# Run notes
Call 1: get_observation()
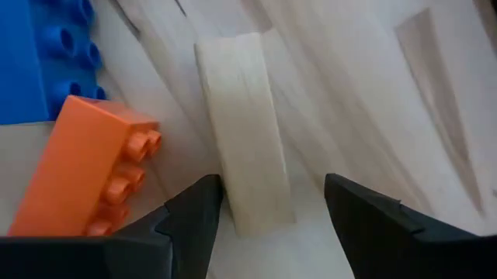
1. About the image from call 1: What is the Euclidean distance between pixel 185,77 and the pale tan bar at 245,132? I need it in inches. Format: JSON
{"answer_in": 1.4}
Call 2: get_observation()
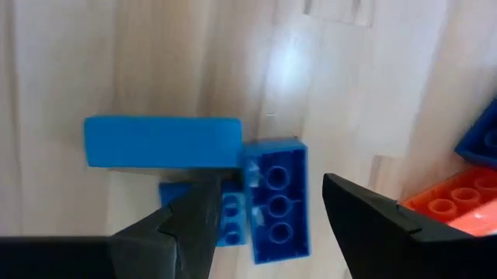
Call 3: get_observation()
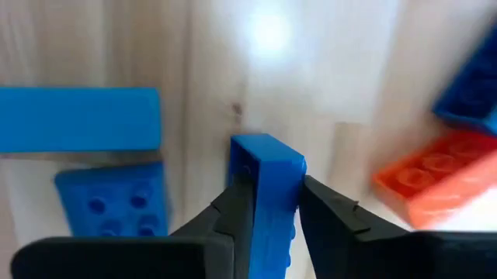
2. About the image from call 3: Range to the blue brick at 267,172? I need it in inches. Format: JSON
{"answer_in": 3.6}
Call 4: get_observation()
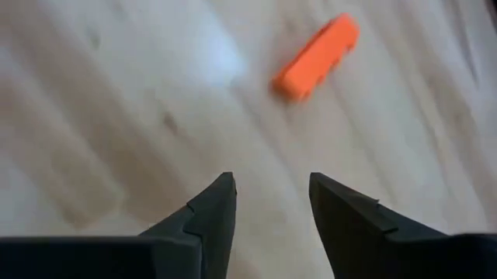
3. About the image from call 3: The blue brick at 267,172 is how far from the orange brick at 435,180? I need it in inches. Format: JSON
{"answer_in": 3.4}
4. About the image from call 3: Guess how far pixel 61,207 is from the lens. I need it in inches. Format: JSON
{"answer_in": 4.6}
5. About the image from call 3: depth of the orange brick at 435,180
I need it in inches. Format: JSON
{"answer_in": 4.7}
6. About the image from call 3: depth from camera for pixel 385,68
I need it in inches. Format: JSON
{"answer_in": 4.9}
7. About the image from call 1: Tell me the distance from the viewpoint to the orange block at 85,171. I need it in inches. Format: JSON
{"answer_in": 2.9}
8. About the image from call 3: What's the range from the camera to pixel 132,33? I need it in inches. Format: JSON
{"answer_in": 4.0}
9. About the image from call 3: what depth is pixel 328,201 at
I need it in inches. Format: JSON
{"answer_in": 3.0}
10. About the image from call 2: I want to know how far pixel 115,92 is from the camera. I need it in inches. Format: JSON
{"answer_in": 5.1}
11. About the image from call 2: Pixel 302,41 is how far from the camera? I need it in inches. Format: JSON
{"answer_in": 5.4}
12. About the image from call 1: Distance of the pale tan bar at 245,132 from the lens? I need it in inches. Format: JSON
{"answer_in": 3.8}
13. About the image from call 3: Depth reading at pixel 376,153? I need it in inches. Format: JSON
{"answer_in": 5.4}
